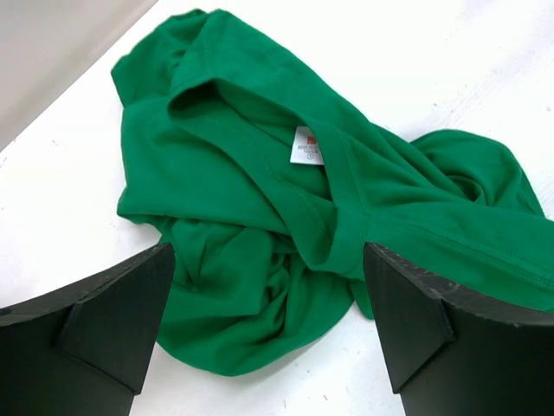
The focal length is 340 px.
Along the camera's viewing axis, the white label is 268 millimeters out.
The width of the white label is 21 millimeters.
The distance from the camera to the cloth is 259 millimeters.
